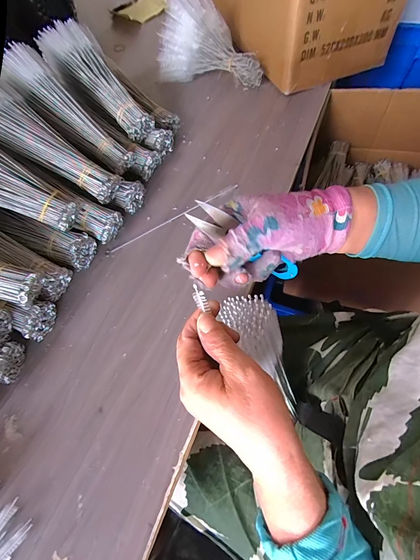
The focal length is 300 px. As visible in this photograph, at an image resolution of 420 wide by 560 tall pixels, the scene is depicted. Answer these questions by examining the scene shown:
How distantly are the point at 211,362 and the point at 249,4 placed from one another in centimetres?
76.9

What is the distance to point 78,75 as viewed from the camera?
51.3 cm

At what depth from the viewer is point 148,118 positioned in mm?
494

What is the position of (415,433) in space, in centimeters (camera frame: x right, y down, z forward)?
(13.1, 9.8, 19.0)

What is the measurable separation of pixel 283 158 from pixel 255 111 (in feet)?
0.489

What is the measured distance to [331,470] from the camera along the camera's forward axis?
291 millimetres

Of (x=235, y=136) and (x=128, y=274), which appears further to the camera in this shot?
(x=235, y=136)

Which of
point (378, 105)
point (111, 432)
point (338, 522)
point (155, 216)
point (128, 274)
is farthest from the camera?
point (378, 105)

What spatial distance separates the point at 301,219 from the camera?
237mm

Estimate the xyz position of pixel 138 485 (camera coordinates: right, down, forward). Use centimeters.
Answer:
(-7.3, 20.9, 30.3)

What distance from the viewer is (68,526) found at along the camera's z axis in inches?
11.35

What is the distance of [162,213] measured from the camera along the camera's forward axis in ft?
1.573

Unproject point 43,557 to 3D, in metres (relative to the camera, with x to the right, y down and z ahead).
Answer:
(-0.154, 0.256, 0.276)

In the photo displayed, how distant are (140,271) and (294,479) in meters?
0.321

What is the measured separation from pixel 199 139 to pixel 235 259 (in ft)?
1.373

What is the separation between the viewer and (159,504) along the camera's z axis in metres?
0.296

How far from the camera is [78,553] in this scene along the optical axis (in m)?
0.279

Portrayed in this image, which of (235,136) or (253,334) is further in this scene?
(235,136)

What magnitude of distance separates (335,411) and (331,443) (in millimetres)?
31

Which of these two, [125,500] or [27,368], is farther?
[27,368]

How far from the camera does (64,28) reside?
20.07 inches

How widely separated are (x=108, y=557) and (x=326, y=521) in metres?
0.217

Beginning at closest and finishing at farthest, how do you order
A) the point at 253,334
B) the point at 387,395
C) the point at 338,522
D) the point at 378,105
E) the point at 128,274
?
the point at 338,522
the point at 387,395
the point at 253,334
the point at 128,274
the point at 378,105
